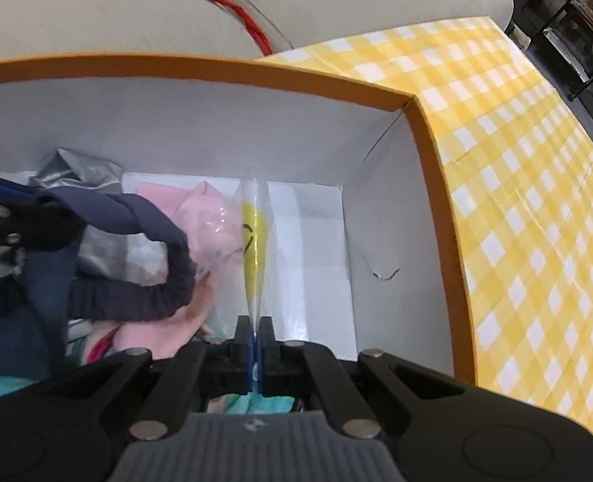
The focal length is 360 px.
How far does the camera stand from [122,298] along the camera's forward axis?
172 millimetres

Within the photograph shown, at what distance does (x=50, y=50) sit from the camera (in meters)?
0.248

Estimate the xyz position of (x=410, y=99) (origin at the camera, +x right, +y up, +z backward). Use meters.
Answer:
(0.067, 0.080, -0.189)

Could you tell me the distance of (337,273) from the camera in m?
0.263

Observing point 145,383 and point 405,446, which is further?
point 145,383

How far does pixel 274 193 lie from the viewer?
0.883ft

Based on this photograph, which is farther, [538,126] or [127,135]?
[538,126]

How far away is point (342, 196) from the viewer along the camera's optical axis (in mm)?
281

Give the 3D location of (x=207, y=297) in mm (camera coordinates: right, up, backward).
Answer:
(-50, -32, -199)

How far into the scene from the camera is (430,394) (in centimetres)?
7.2

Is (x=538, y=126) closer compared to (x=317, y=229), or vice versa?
(x=317, y=229)

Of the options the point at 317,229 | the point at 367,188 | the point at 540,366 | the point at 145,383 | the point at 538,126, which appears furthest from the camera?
the point at 538,126

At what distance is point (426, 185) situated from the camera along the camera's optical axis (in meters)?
0.184

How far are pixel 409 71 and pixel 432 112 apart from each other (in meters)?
0.060

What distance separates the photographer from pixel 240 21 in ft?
1.150

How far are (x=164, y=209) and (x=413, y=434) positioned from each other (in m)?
0.218

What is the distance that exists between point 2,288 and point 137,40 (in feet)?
0.859

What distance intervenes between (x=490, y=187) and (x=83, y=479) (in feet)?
1.362

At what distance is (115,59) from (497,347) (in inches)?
14.36

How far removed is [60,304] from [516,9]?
2.602 metres

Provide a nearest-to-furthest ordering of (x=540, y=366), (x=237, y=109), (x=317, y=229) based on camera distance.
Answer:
1. (x=237, y=109)
2. (x=317, y=229)
3. (x=540, y=366)

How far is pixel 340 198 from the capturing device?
11.14 inches

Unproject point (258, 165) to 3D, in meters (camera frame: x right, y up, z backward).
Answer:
(-0.026, 0.053, -0.250)
